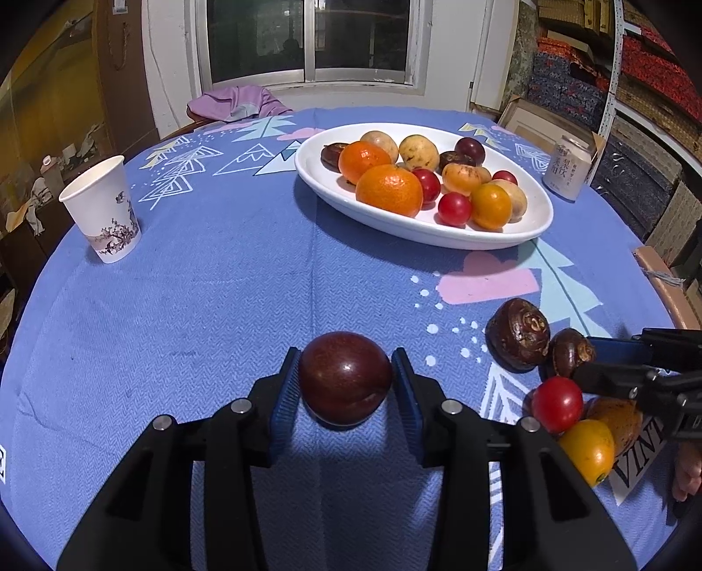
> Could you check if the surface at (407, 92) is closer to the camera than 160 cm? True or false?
True
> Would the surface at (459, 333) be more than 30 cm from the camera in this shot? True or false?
False
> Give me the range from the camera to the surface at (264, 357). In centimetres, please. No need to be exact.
13 cm
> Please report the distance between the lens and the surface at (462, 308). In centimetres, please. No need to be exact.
16 cm
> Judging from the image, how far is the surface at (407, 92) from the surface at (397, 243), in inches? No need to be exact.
54 in
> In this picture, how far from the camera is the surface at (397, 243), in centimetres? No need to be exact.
19 cm
